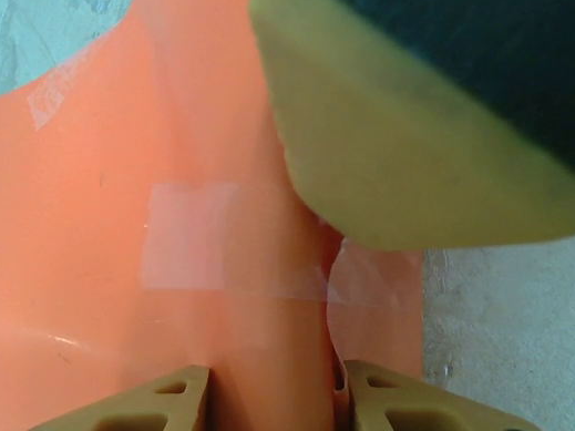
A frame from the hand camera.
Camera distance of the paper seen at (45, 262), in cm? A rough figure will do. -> Its depth is about 12 cm.
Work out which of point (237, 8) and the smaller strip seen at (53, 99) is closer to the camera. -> Point (237, 8), I think.
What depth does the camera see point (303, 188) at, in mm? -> It's 63 mm away.
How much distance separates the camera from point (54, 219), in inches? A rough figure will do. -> About 5 in.
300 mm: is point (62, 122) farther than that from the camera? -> No
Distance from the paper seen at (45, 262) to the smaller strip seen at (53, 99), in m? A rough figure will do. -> The distance is about 0.06 m.
